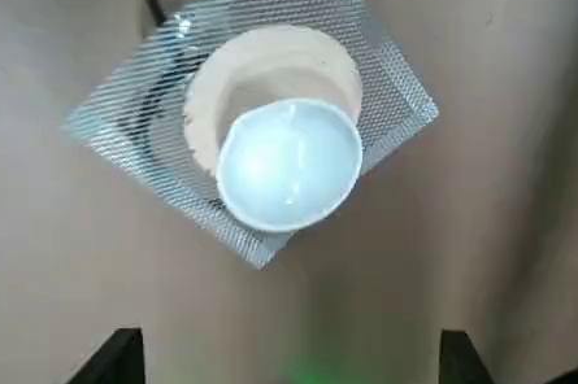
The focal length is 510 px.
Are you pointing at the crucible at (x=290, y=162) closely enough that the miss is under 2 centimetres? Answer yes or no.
no

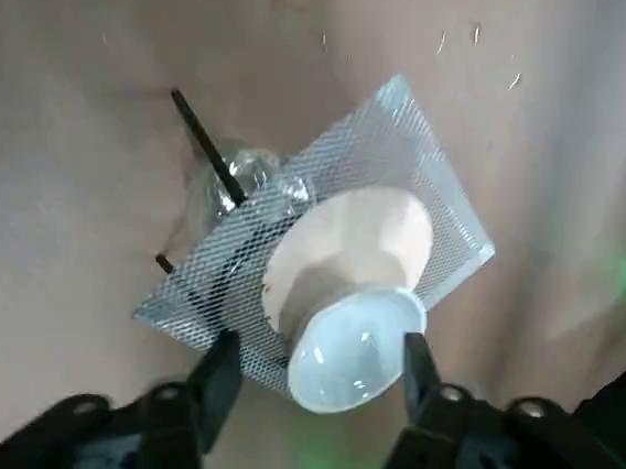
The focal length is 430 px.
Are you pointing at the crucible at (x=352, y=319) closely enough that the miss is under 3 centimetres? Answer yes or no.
yes

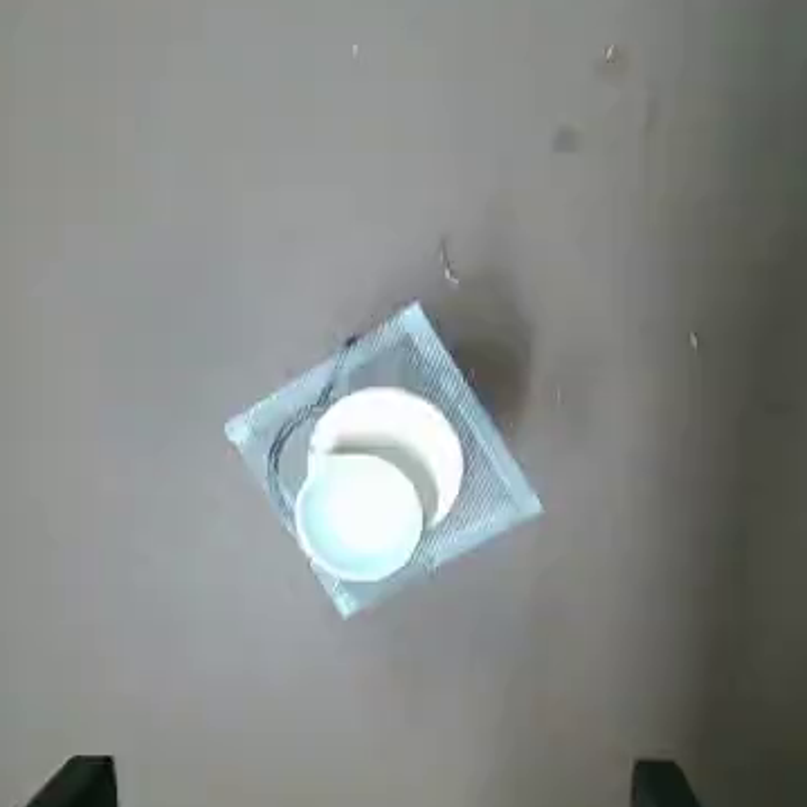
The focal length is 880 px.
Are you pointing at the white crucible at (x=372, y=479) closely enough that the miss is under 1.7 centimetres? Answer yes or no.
no

